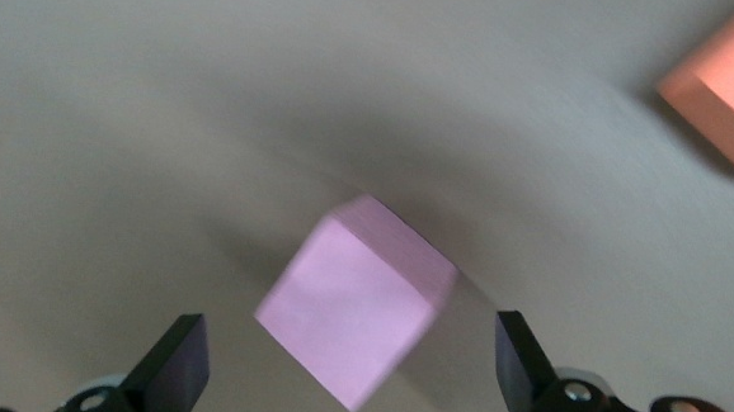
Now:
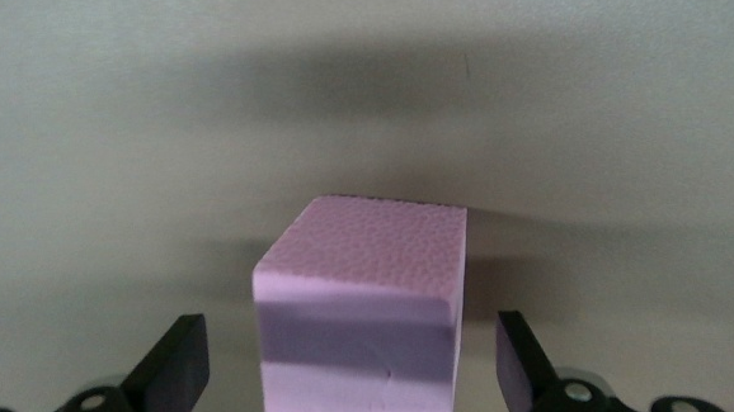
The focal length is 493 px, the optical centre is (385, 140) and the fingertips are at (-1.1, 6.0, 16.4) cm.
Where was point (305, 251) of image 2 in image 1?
[357, 223]
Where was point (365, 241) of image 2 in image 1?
[392, 241]
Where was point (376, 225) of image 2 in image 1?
[399, 236]
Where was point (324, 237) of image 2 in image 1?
[369, 222]
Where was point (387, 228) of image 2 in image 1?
[406, 243]
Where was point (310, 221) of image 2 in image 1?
[362, 204]
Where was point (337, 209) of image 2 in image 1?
[378, 210]
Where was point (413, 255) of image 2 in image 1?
[418, 269]
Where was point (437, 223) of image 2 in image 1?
[436, 262]
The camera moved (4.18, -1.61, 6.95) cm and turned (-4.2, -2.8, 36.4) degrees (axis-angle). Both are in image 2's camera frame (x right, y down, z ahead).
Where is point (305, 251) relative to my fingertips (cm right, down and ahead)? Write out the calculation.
In image 1: (357, 223)
Lens distortion: small
Corrected for the turn = (357, 223) rotated by (4.2, 2.8, -36.4) degrees = (423, 182)
Disparity in x = 423 - 305 = 118 px
Pixels from centre = 423 - 385 = 38 px
Depth = (focal length * move right - pixels from centre * move ahead) / disparity = (493 * 4.18 - 38 * 6.95) / 118 = (2060.74 - 264.1) / 118 = 1796.64 / 118 = 15.2 cm
Right of the camera = (x - centre x) * depth / focal length = (305 - 385) * 15.2 / 493 = -2.5 cm
Down from the camera = (y - centre y) * depth / focal length = (251 - 140) * 15.2 / 493 = 3.4 cm
Offset = (right, down, depth) - fingertips = (-2.5, 3.4, 15.2) - (-1.1, 6.0, 16.4) = (-1.4, -2.6, -1.2) cm
Between the fingers? no
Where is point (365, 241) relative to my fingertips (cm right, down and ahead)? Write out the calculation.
In image 1: (392, 241)
Lens distortion: small
Corrected for the turn = (392, 241) rotated by (4.2, 2.8, -36.4) degrees = (462, 176)
Disparity in x = 462 - 365 = 97 px
Pixels from centre = 462 - 385 = 77 px
Depth = (focal length * move right - pixels from centre * move ahead) / disparity = (493 * 4.18 - 77 * 6.95) / 97 = (2060.74 - 535.15) / 97 = 1525.59 / 97 = 15.7 cm
Right of the camera = (x - centre x) * depth / focal length = (365 - 385) * 15.7 / 493 = -0.6 cm
Down from the camera = (y - centre y) * depth / focal length = (241 - 140) * 15.7 / 493 = 3.2 cm
Offset = (right, down, depth) - fingertips = (-0.6, 3.2, 15.7) - (-1.1, 6.0, 16.4) = (0.5, -2.8, -0.7) cm
Between the fingers? no
